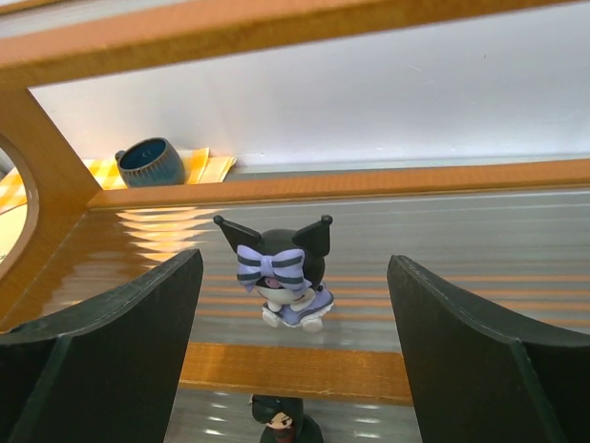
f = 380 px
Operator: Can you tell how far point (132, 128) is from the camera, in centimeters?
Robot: 58.7
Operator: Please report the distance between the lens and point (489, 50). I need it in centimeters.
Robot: 39.8
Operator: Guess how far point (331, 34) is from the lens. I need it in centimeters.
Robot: 9.1
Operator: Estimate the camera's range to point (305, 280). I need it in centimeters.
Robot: 15.7
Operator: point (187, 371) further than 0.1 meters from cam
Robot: yes
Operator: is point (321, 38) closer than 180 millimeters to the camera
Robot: yes
